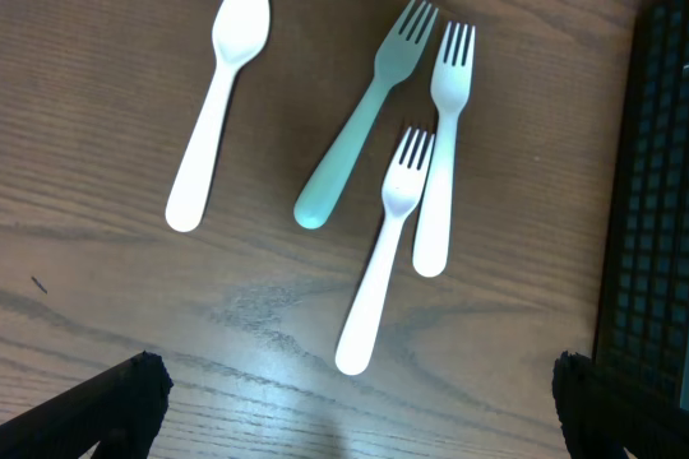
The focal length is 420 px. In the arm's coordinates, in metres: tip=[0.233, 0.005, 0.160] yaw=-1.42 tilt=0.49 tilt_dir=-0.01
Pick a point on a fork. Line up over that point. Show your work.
Fork: pixel (402, 186)
Where the gripper would land: (331, 288)
Gap right in the picture ≈ 0.044 m
Gap up in the picture ≈ 0.066 m
Picture right, in the arm's axes = (cos(yaw), sin(yaw)) = (cos(-1.42), sin(-1.42)) = (0.150, -0.989)
Picture up, in the arm's axes = (-sin(yaw), cos(yaw)) = (0.989, 0.150)
Move = gap right × picture right + gap up × picture up = 0.044 × (0.150, -0.989) + 0.066 × (0.989, 0.150) = (0.072, -0.034) m
Target = tip + move = (0.233, 0.005) + (0.072, -0.034) = (0.305, -0.029) m
Distance to move = √(0.072² + (-0.034)²) = 0.080 m
Lined up before moving (within 0.02 m)? 0.080 ≥ 0.02, so no
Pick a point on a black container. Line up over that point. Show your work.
Black container: pixel (678, 343)
Where the gripper would land: (331, 288)
Gap right in the picture ≈ 0.173 m
Gap up in the picture ≈ -0.019 m
Picture right, in the arm's axes = (cos(yaw), sin(yaw)) = (cos(-1.42), sin(-1.42)) = (0.150, -0.989)
Picture up, in the arm's axes = (-sin(yaw), cos(yaw)) = (0.989, 0.150)
Move = gap right × picture right + gap up × picture up = 0.173 × (0.150, -0.989) + (-0.019) × (0.989, 0.150) = (0.007, -0.174) m
Target = tip + move = (0.233, 0.005) + (0.007, -0.174) = (0.240, -0.169) m
Distance to move = √(0.007² + (-0.174)²) = 0.174 m
Lined up before moving (within 0.02 m)? 0.174 ≥ 0.02, so no
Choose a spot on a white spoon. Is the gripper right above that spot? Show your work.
White spoon: pixel (246, 38)
Where the gripper would land: (331, 288)
Gap right in the picture ≈ -0.055 m
Gap up in the picture ≈ 0.156 m
Picture right, in the arm's axes = (cos(yaw), sin(yaw)) = (cos(-1.42), sin(-1.42)) = (0.150, -0.989)
Picture up, in the arm's axes = (-sin(yaw), cos(yaw)) = (0.989, 0.150)
Move = gap right × picture right + gap up × picture up = -0.055 × (0.150, -0.989) + 0.156 × (0.989, 0.150) = (0.146, 0.078) m
Target = tip + move = (0.233, 0.005) + (0.146, 0.078) = (0.379, 0.083) m
Distance to move = √(0.146² + 0.078²) = 0.166 m
Lined up (within 0.02 m)? 0.166 ≥ 0.02, so no
